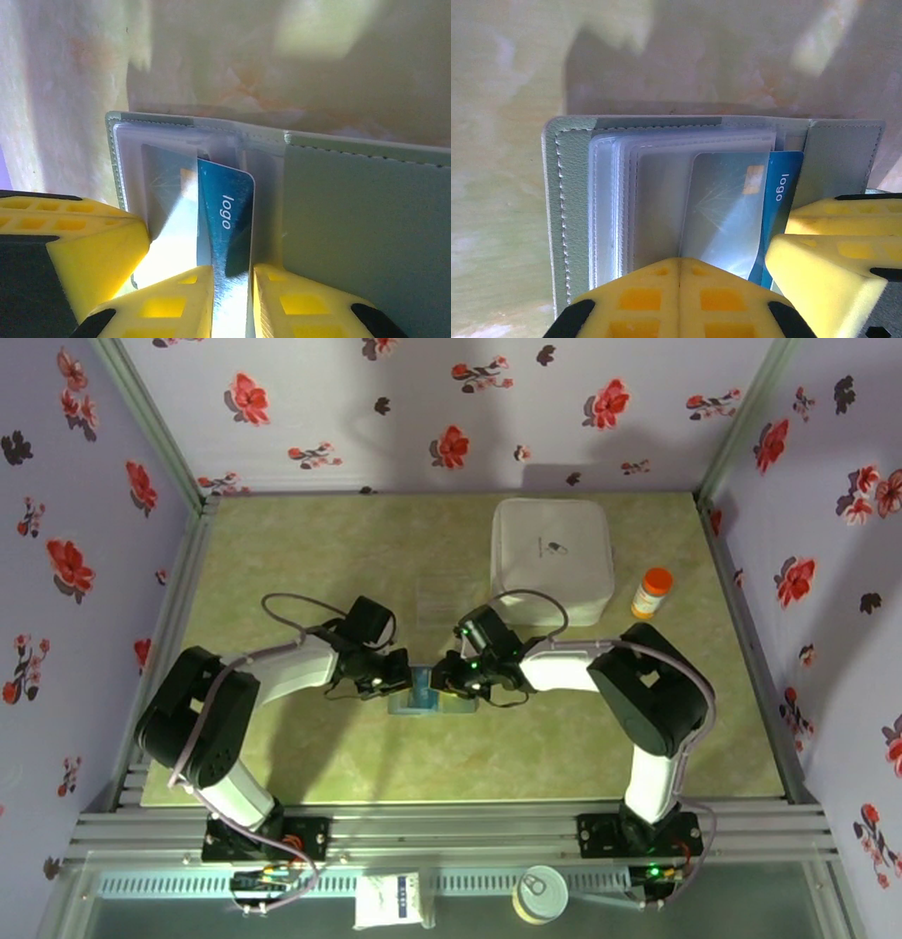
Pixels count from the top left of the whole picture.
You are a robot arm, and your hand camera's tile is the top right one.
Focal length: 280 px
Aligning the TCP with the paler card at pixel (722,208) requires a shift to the right.
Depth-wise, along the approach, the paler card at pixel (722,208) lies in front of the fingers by 1 cm.
